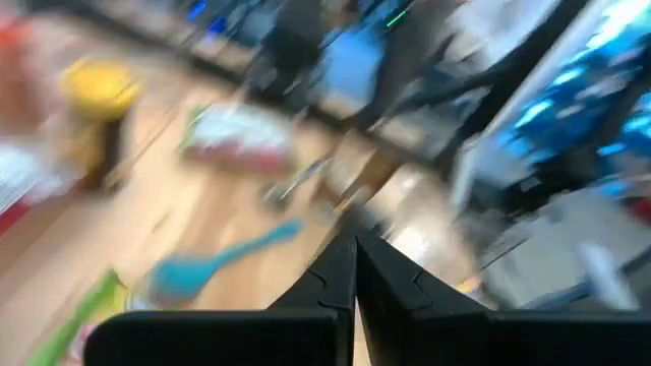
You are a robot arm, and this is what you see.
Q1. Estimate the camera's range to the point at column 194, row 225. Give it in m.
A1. It's roughly 0.328 m from the lens.

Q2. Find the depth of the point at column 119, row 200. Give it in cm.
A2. Depth: 30.9 cm.

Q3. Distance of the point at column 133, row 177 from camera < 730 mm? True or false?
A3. true

